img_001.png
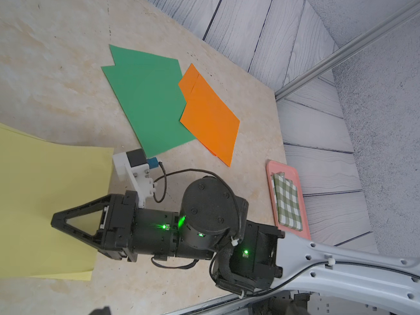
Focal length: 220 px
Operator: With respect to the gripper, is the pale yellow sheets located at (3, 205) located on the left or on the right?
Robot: Left.
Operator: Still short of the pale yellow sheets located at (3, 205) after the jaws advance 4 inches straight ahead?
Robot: Yes.
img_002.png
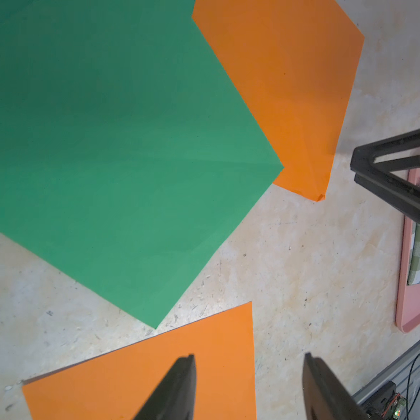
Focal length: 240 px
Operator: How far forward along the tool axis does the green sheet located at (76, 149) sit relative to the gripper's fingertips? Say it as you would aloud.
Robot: Four inches.
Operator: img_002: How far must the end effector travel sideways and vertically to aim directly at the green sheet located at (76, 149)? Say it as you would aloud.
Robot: Left: four inches and up: two inches.
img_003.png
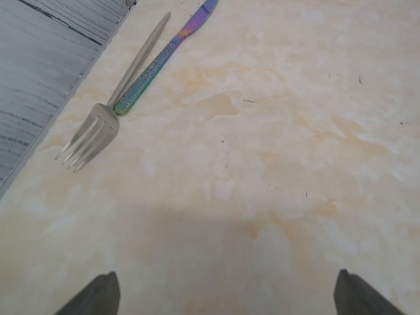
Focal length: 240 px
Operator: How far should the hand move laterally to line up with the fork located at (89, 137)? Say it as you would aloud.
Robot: Left: four inches.
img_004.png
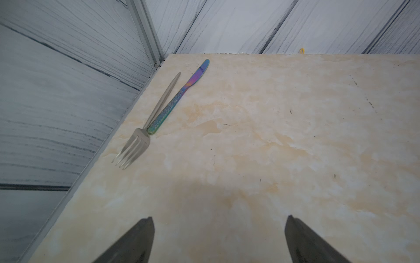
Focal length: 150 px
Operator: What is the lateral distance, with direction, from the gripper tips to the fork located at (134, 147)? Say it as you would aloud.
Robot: Left: four inches.
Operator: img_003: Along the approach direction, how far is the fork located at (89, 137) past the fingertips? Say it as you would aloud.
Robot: Four inches.
